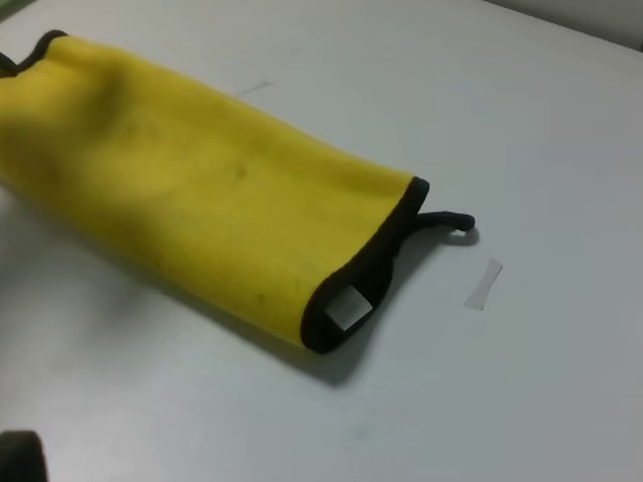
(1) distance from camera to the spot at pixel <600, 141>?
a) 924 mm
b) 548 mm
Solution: b)
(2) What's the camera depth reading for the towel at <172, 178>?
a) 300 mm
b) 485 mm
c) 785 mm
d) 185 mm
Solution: b)
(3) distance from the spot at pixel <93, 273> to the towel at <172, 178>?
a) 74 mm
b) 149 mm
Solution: a)
